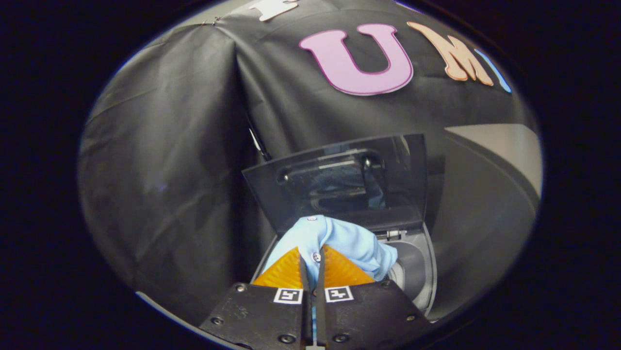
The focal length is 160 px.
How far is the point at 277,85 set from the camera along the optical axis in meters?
0.42

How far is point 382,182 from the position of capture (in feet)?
0.77

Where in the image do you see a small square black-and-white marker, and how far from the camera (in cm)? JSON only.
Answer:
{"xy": [288, 295], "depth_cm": 5.9}

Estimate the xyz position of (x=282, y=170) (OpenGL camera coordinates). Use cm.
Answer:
(-5.4, 2.1, -26.2)

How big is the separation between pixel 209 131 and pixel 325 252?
0.41 m

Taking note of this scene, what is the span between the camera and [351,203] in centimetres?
26.9

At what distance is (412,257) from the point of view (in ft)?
0.73

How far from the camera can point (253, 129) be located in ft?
1.55

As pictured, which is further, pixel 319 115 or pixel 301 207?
pixel 319 115

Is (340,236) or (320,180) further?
(320,180)

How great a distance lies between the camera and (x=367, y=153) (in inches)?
8.44

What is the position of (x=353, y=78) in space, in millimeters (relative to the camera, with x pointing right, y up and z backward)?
(111, 330, -343)

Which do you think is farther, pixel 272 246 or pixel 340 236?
pixel 272 246

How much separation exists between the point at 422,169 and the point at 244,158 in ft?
1.46

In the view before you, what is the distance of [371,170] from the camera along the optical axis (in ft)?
0.75

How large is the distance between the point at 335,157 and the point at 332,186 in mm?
57

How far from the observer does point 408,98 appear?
0.33 metres

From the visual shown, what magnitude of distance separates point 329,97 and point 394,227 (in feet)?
1.37
